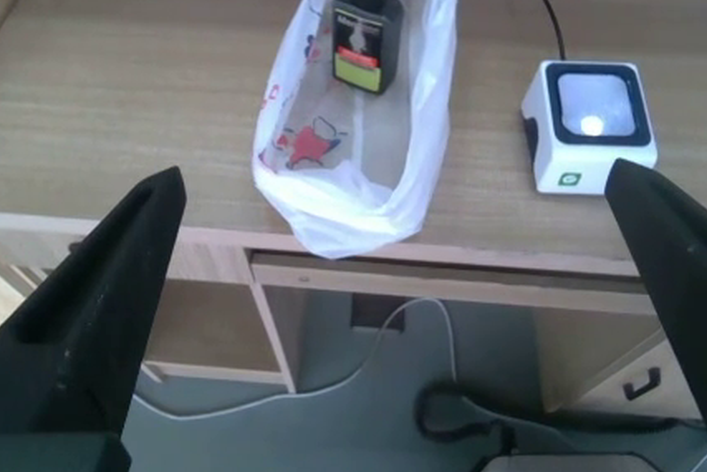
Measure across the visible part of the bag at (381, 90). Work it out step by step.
Physical size ~ 15.2 cm
Opposite edges: (268, 82), (448, 96)
Apparent size = sqrt((448 - 268)**2 + (96 - 82)**2) = 181 px
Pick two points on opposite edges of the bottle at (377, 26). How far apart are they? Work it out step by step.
Physical size ~ 6.4 cm
Opposite edges: (333, 21), (401, 29)
Apparent size = sqrt((401 - 333)**2 + (29 - 21)**2) = 68 px
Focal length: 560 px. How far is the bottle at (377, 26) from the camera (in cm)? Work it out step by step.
Depth = focal length * physical size / apparent size = 560 * 6.4 / 68 = 52.7 cm
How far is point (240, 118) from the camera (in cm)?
55.6
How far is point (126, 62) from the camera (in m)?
0.601
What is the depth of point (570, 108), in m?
0.486
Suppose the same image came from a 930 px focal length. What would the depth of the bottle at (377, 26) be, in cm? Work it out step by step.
Depth = focal length * physical size / apparent size = 930 * 6.4 / 68 = 87.5 cm
